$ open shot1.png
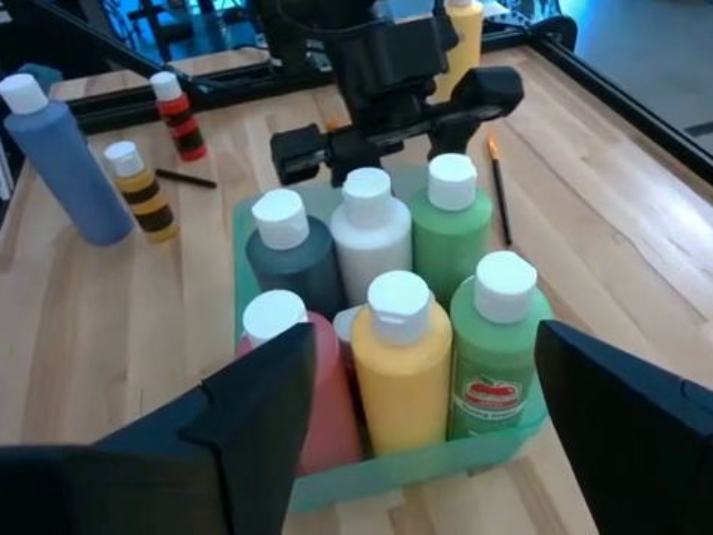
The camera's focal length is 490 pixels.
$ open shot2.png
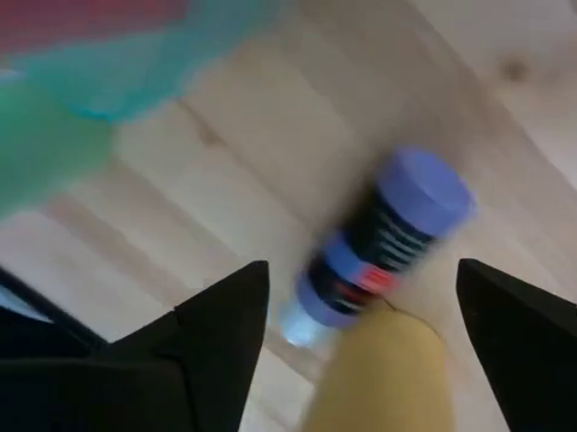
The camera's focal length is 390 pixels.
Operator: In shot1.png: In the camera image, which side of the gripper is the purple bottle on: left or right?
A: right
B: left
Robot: B
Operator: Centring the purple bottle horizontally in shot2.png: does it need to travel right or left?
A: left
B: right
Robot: A
